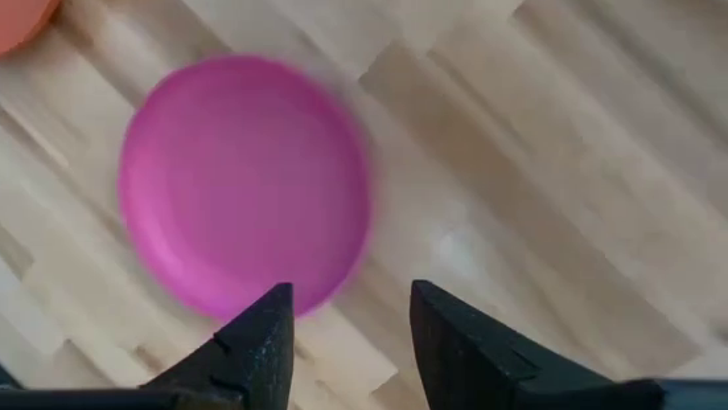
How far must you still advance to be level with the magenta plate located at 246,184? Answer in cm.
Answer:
About 22.3 cm.
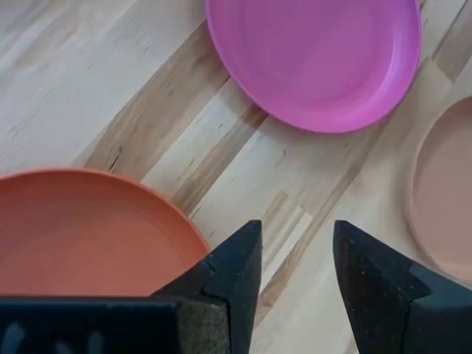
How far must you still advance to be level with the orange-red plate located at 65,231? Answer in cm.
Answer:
About 9.7 cm.
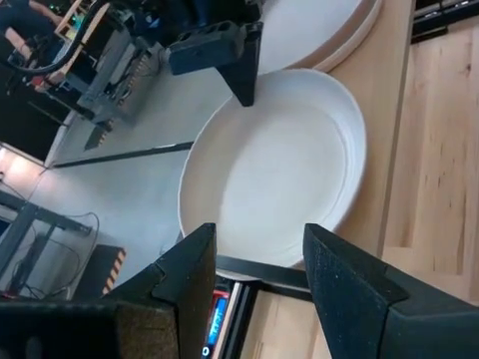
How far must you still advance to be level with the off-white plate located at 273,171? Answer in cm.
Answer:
About 20.4 cm.
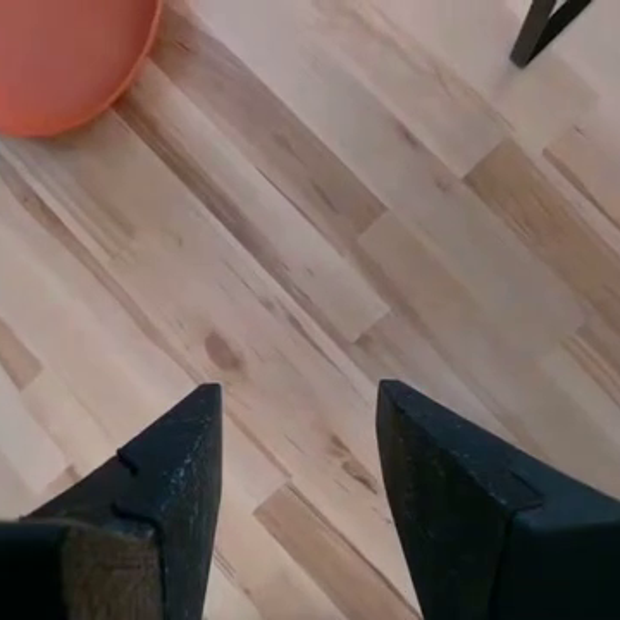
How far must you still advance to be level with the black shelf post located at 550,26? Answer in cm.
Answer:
About 28.1 cm.
